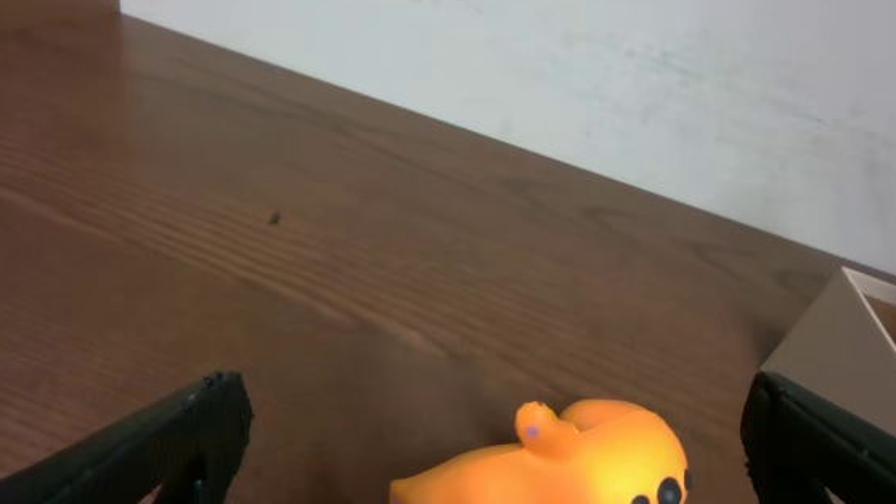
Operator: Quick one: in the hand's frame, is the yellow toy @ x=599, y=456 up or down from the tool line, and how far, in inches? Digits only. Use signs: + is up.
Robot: -4
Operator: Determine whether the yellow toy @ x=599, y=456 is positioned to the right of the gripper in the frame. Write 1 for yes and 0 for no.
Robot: 1
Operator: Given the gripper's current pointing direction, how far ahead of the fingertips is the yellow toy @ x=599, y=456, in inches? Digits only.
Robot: 3
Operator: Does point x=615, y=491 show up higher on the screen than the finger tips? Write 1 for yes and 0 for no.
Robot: 0
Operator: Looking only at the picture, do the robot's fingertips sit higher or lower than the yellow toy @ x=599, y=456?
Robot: higher
